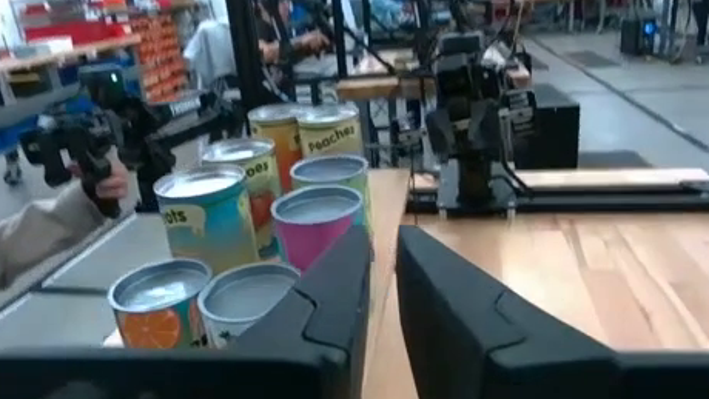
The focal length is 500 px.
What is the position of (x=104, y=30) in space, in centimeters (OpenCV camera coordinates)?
(-209.1, -141.3, 403.4)

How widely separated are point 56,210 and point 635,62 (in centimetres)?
514.0

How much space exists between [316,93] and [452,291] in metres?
2.028

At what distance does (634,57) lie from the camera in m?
4.879

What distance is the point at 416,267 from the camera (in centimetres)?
8.9

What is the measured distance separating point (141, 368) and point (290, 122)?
0.517m

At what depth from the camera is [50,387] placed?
0.034m

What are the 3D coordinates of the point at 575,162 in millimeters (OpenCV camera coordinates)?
(1028, -174, 2367)

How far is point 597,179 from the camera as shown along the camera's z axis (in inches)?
34.83

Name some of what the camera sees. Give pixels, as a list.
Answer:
- others (261, 231)

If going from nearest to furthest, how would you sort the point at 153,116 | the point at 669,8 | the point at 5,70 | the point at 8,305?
the point at 153,116
the point at 8,305
the point at 5,70
the point at 669,8

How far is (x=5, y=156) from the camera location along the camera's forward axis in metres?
3.003

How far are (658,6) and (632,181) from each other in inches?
193.47

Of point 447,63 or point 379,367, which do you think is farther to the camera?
point 447,63

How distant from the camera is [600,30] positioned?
5.101 m

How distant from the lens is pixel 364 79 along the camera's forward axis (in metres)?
2.010

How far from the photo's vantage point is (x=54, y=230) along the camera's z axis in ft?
2.741

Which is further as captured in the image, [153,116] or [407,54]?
[407,54]
